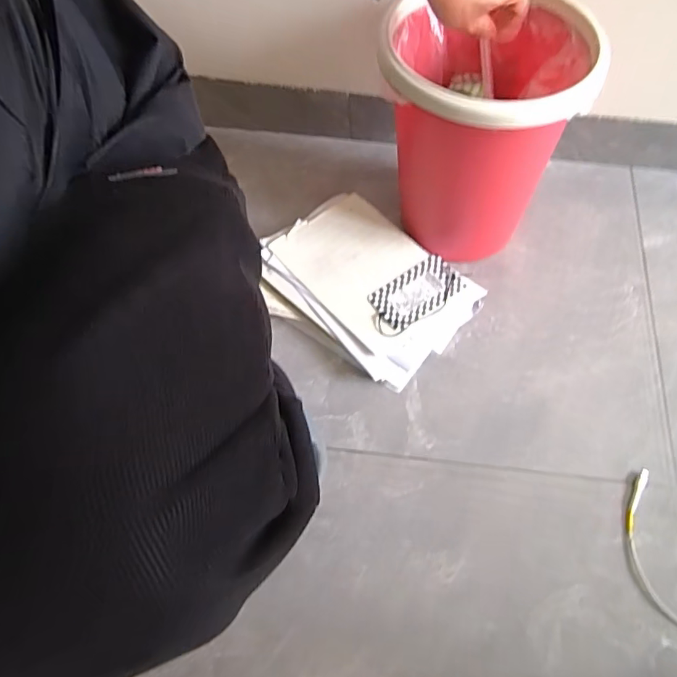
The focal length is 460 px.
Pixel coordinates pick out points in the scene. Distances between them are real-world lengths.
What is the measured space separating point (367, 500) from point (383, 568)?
84mm

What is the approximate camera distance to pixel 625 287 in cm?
69.4

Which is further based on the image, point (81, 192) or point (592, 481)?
point (592, 481)

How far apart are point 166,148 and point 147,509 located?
0.939 ft

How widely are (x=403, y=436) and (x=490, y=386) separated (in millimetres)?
146

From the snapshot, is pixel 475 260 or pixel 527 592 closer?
pixel 527 592

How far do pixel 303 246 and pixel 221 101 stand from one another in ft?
1.146

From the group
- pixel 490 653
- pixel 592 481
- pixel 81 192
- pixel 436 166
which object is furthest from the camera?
pixel 436 166

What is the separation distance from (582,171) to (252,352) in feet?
2.532

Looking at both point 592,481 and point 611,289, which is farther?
point 611,289

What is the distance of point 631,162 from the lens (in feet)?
2.658

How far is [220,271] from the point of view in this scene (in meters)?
0.337

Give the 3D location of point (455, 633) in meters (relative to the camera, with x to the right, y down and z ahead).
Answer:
(0.134, 0.339, 0.491)

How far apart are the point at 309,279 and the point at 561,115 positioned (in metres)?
0.388

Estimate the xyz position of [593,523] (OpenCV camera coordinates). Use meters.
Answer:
(0.323, 0.235, 0.535)

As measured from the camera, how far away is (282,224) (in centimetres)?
79.7

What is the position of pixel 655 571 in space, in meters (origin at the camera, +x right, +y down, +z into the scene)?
(0.381, 0.281, 0.494)

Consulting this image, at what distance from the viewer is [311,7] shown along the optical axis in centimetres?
65.0

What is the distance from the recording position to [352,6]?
63.0 cm

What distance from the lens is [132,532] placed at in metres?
0.260

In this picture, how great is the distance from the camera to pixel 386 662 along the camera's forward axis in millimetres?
483

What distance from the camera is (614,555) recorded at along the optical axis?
1.665 feet

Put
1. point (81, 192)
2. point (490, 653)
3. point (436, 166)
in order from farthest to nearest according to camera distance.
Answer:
point (436, 166), point (490, 653), point (81, 192)
